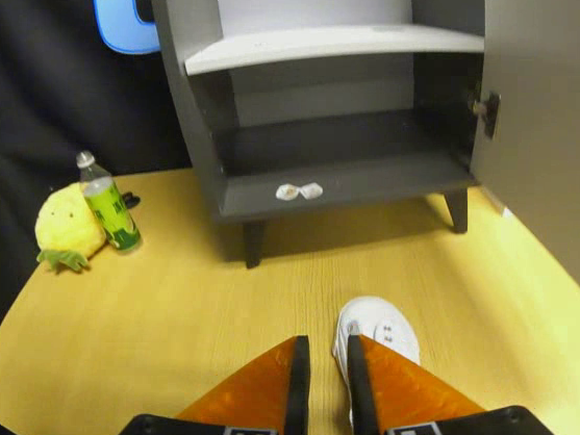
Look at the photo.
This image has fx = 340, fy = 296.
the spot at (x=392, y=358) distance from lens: 12.0 cm
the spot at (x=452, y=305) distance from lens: 36.8 cm
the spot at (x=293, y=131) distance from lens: 55.5 cm
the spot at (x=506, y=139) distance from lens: 30.1 cm
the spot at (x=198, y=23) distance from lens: 34.1 cm
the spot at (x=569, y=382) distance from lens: 23.9 cm
